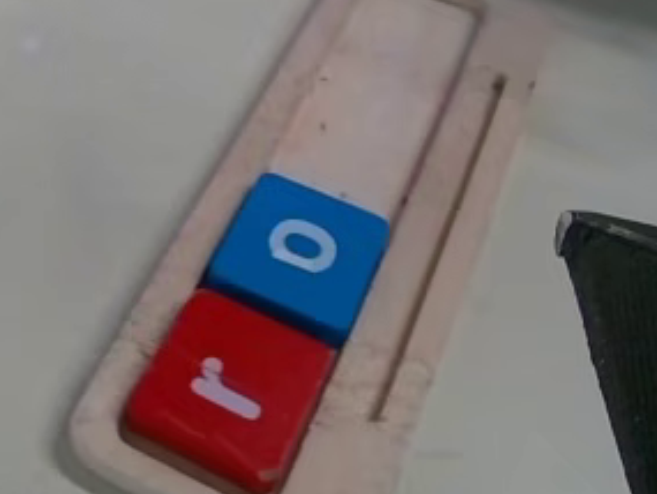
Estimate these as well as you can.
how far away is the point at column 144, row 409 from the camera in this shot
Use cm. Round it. 17 cm
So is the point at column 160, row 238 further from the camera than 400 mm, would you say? no
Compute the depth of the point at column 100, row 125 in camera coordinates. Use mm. 209 mm
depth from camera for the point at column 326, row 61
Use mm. 231 mm
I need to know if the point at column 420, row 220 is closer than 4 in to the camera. no
